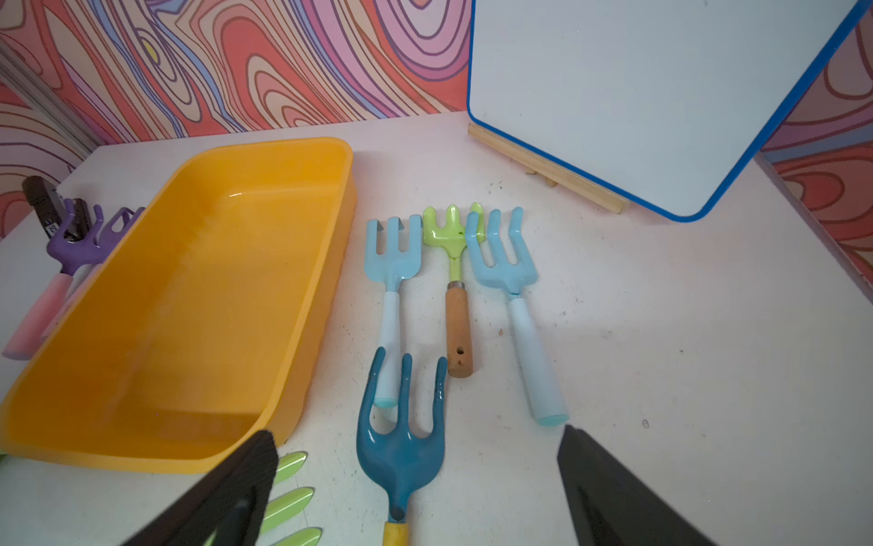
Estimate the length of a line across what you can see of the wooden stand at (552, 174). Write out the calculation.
Actual size ≈ 21.8 cm
Opposite edges: (468, 132), (623, 210)
Size in pixels = √((623 − 468)² + (210 − 132)²) = 174 px
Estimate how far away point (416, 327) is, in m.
0.314
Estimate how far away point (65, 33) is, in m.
0.520
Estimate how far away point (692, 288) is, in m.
0.297
